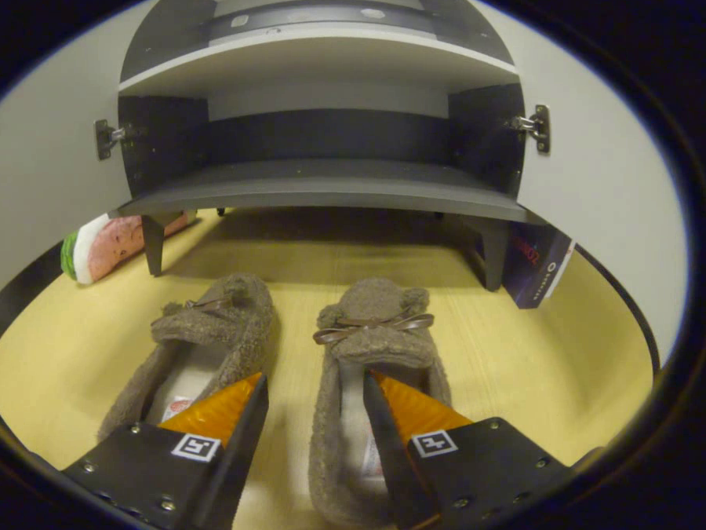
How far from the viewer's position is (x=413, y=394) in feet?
0.37

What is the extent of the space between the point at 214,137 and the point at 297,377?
1.724 ft

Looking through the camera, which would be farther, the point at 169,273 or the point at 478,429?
the point at 169,273

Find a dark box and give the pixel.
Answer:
(536,264)

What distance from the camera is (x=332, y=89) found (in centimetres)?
38.1

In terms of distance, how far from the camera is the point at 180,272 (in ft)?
1.09

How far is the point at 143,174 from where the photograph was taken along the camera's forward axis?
23.9 centimetres

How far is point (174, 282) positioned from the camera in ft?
1.02

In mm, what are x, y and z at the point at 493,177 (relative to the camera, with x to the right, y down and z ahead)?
(216, -146, 314)

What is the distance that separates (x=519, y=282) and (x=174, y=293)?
1.588ft

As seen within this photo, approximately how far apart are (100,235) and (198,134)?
0.29 m

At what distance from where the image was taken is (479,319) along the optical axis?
0.28 m

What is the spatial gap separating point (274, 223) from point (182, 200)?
26.1cm

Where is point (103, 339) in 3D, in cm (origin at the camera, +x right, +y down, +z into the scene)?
(-33.1, 11.4, 19.5)

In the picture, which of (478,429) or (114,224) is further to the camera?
(114,224)

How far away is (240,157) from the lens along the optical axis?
45.2 cm

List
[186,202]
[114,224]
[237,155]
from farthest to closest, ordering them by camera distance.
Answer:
[237,155]
[114,224]
[186,202]

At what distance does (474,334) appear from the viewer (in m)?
0.26
